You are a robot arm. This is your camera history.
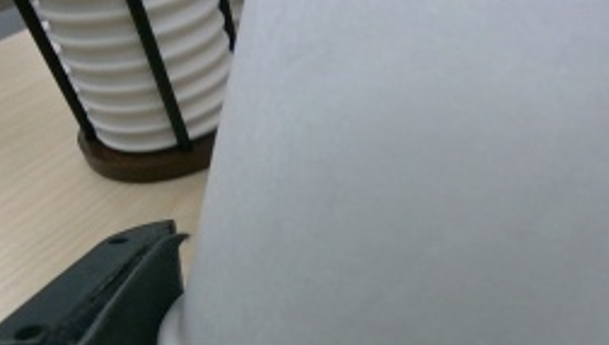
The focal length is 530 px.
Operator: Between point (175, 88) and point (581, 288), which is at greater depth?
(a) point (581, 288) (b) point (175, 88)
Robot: b
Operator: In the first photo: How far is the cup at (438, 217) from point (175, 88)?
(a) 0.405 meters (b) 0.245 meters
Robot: b
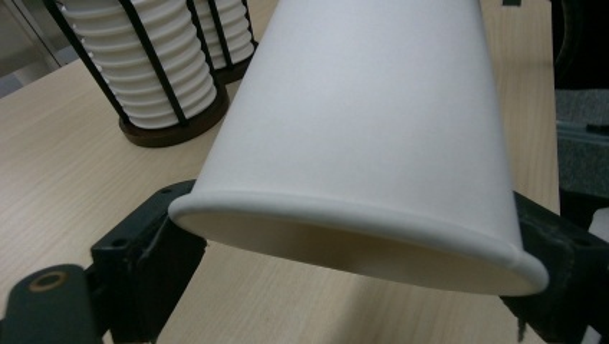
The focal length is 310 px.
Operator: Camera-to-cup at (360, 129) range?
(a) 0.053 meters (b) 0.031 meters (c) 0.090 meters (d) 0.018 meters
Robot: a
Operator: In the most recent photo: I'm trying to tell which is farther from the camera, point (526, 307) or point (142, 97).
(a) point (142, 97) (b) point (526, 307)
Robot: a
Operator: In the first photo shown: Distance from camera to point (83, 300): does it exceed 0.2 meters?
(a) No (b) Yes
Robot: a
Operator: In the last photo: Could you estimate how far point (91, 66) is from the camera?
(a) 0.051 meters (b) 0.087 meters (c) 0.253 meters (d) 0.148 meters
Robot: c
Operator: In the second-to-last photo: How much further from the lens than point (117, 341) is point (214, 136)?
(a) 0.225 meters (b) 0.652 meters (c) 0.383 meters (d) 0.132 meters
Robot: a
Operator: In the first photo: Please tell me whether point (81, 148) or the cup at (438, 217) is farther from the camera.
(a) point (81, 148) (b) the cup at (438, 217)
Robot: a
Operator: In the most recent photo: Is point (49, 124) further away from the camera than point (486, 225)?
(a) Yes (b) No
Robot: a
